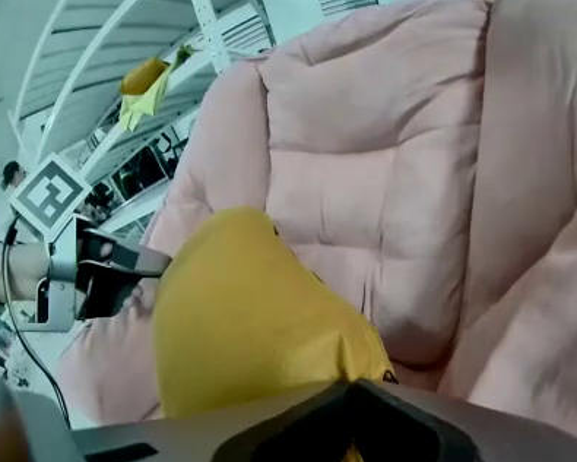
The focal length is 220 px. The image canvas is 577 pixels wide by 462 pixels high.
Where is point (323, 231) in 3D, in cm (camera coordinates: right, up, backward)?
(5.4, 0.0, -34.5)

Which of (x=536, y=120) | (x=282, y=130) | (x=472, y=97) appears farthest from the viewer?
(x=282, y=130)

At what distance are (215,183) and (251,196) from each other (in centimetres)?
6.8

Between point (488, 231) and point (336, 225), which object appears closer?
point (488, 231)

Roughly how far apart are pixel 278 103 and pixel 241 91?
0.099 m

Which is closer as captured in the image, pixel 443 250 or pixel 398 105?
pixel 443 250

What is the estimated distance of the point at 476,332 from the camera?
4.50 inches

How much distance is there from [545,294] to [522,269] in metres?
0.061

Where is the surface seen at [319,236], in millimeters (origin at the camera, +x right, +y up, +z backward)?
(48, -7, -354)

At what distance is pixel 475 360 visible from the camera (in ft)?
0.303

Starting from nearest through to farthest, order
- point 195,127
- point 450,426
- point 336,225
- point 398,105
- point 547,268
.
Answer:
point 450,426, point 547,268, point 398,105, point 336,225, point 195,127

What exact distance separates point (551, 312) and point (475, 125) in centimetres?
21.8

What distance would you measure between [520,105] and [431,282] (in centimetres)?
19.1

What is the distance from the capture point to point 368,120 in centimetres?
27.0

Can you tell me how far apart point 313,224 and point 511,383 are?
1.041 feet

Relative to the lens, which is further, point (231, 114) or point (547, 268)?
point (231, 114)

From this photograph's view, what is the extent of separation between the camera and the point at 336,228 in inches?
12.83

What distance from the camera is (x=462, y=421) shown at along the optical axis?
39 millimetres

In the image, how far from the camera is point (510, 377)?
0.053 metres

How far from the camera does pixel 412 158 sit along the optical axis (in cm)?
23.3

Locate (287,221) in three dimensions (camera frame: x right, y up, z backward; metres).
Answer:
(-0.003, 0.016, -0.379)

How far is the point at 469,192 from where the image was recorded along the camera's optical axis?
0.586ft

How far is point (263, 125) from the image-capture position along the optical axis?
0.417 m
